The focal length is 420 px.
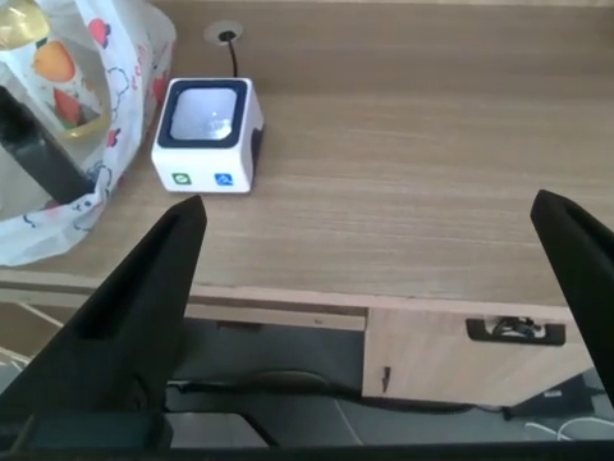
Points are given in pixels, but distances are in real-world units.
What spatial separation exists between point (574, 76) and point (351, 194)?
13.89 inches

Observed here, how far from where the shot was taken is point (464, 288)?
388mm

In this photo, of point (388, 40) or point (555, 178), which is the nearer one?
point (555, 178)

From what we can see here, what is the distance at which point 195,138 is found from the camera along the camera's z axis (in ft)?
1.42

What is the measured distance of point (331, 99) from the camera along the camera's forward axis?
53.1 cm

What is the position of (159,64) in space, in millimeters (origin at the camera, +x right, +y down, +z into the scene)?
(-185, -210, 538)

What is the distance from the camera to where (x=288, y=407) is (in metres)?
0.99

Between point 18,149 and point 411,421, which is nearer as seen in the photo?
point 18,149

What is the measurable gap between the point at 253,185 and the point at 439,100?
0.26 metres

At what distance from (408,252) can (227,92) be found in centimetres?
25.7

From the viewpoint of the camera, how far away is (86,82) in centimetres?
50.1

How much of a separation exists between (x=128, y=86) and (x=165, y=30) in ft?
0.42

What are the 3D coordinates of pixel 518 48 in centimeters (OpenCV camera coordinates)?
(29.6, -25.5, 55.7)

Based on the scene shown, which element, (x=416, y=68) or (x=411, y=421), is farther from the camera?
(x=411, y=421)

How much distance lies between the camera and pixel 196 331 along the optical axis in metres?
1.12

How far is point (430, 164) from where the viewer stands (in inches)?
18.34

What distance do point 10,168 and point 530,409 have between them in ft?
3.57

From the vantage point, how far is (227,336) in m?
1.10

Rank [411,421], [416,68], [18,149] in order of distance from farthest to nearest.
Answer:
[411,421] → [416,68] → [18,149]

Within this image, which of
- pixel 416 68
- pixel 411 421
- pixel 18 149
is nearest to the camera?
pixel 18 149

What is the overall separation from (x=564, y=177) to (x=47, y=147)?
532 mm

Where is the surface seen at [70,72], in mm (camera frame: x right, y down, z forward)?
(-261, -176, 477)

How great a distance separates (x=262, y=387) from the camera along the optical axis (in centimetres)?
102.6
